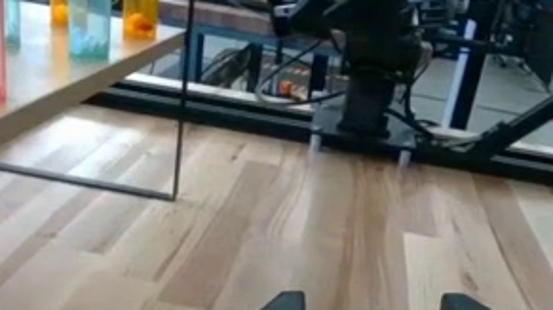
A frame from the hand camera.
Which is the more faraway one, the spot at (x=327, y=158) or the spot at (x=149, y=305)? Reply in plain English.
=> Between the spot at (x=327, y=158) and the spot at (x=149, y=305), the object deeper in the scene is the spot at (x=327, y=158).
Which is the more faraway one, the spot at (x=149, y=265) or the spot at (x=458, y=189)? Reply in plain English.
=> Between the spot at (x=149, y=265) and the spot at (x=458, y=189), the object deeper in the scene is the spot at (x=458, y=189).
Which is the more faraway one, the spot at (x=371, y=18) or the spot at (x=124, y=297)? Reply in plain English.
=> Between the spot at (x=371, y=18) and the spot at (x=124, y=297), the object deeper in the scene is the spot at (x=371, y=18).
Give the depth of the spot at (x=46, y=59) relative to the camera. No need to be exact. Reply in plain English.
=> Looking through the camera, the spot at (x=46, y=59) is about 347 millimeters away.
